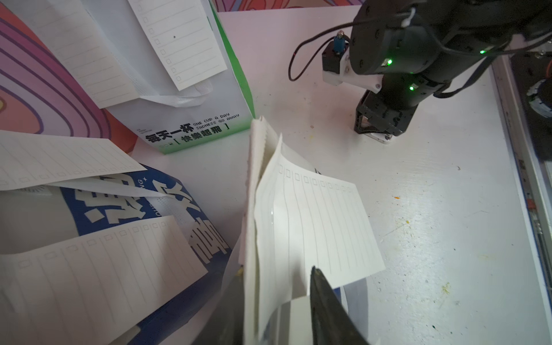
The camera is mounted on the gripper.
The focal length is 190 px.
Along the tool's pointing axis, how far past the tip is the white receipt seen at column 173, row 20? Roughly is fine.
Around 8 inches forward.

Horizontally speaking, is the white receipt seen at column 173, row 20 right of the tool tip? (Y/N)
N

